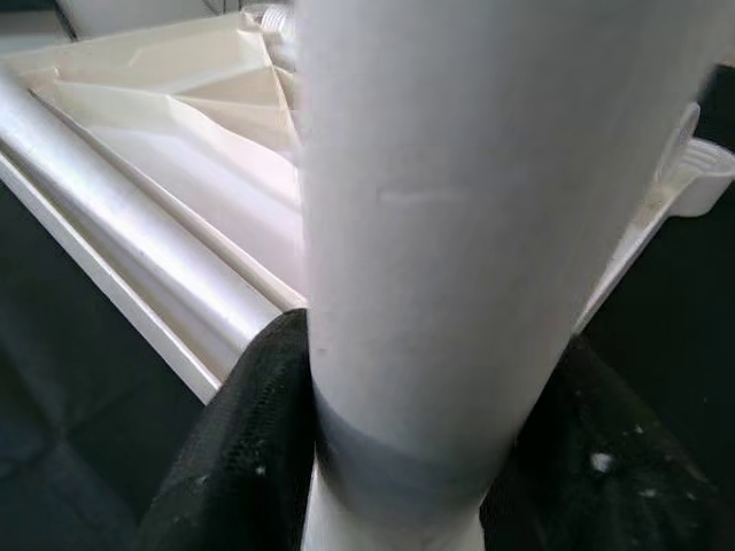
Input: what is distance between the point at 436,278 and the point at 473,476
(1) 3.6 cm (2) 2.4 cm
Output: 1
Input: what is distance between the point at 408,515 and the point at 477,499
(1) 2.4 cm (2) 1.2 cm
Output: 2
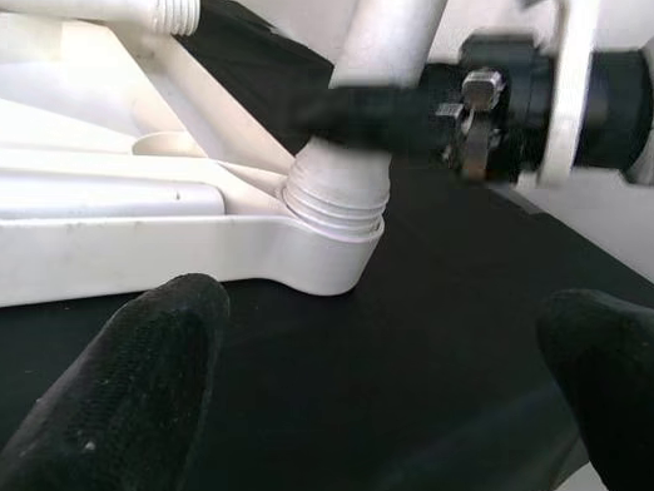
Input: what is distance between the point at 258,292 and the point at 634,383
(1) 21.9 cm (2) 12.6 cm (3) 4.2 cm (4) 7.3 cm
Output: 1
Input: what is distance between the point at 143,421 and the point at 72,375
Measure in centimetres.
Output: 1.1 cm.
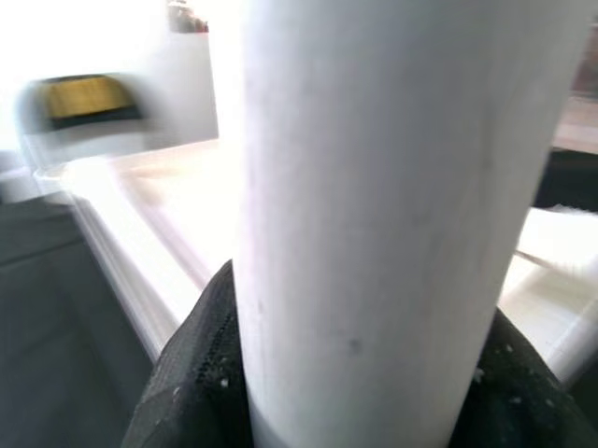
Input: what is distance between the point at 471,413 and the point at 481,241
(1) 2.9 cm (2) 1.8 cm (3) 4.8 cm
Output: 1
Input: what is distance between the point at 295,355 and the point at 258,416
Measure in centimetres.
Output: 1.5 cm.
